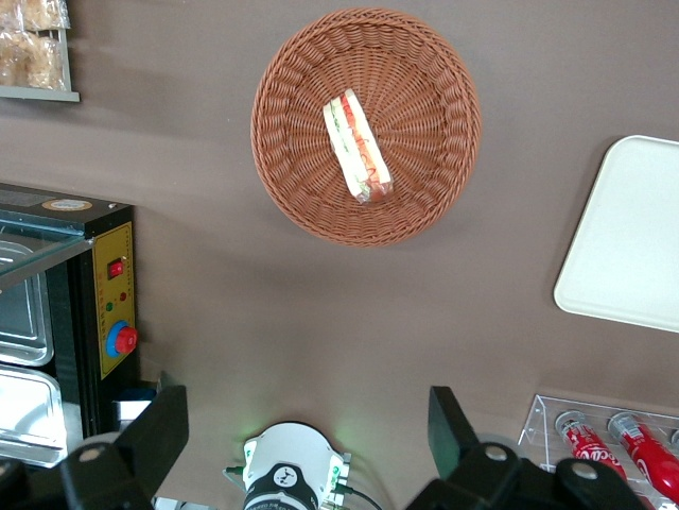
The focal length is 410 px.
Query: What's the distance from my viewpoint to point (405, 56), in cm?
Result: Around 53.0 centimetres.
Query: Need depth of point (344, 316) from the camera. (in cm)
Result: Estimated at 67.8 centimetres.
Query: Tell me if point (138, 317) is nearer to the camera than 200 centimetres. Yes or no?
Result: yes
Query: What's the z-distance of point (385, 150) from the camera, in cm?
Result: I'd estimate 57.7 centimetres.
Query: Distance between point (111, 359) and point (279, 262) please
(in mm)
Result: About 306 millimetres apart.
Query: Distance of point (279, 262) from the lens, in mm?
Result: About 655 millimetres.
